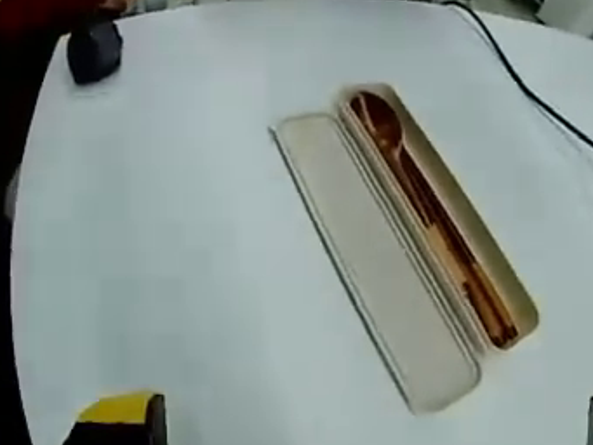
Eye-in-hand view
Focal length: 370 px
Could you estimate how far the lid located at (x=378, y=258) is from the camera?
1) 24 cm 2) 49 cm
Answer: 1)
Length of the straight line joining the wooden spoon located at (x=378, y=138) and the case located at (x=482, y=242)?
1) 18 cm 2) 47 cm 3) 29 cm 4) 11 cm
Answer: 4)
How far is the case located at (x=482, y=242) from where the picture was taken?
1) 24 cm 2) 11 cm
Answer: 1)
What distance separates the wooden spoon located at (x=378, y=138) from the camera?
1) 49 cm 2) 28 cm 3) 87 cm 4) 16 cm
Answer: 2)
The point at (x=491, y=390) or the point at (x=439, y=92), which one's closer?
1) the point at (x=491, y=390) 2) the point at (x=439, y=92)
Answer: 1)
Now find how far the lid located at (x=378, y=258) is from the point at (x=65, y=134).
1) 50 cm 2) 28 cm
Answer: 2)
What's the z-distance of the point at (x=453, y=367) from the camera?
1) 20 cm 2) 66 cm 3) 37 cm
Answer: 1)
